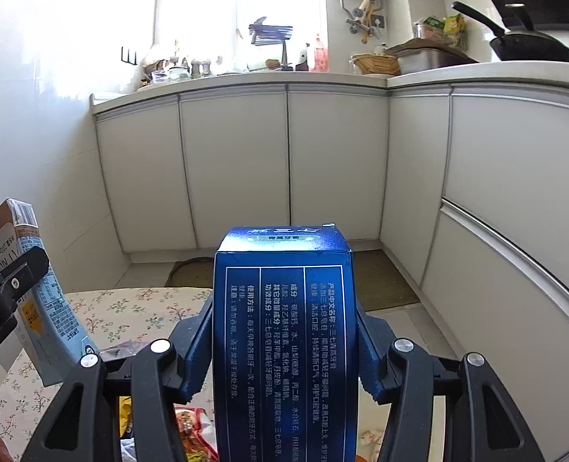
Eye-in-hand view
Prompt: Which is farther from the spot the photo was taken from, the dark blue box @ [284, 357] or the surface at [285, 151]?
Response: I think the surface at [285, 151].

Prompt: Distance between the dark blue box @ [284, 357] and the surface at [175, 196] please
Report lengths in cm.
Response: Roughly 98.3 cm in a straight line.

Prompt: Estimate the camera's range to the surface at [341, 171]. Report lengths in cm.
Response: Maybe 95.8 cm.

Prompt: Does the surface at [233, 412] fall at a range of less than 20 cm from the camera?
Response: Yes

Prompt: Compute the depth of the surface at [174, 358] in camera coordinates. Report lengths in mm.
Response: About 70 mm from the camera.

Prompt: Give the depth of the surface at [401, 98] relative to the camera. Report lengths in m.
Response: Close to 0.755 m.

